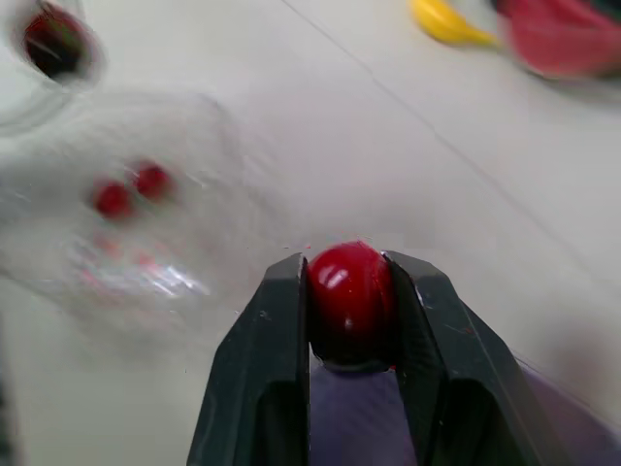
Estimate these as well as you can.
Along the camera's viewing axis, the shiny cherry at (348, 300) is 0.080 m out.
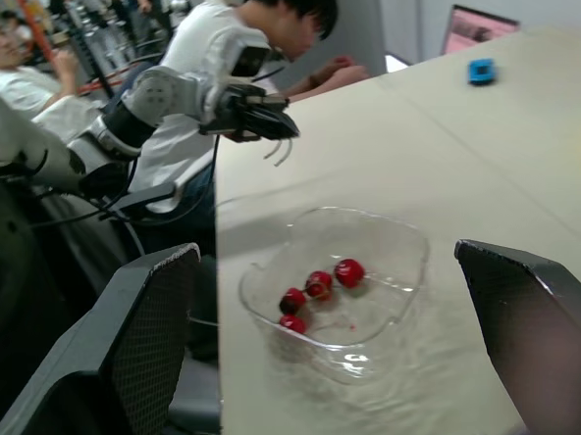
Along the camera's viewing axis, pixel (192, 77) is 0.452 m out.
